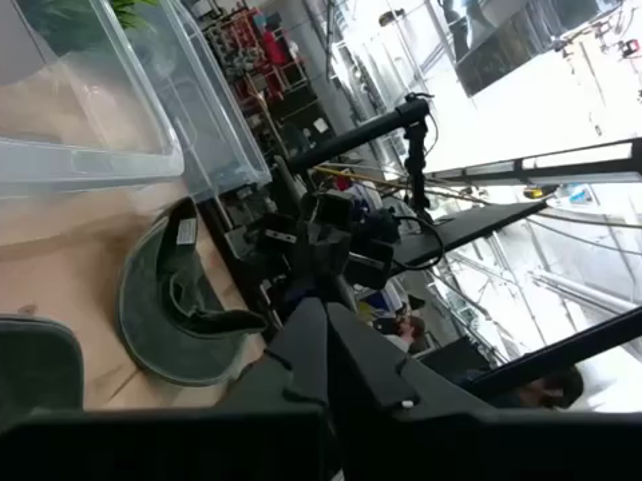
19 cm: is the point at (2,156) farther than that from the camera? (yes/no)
no
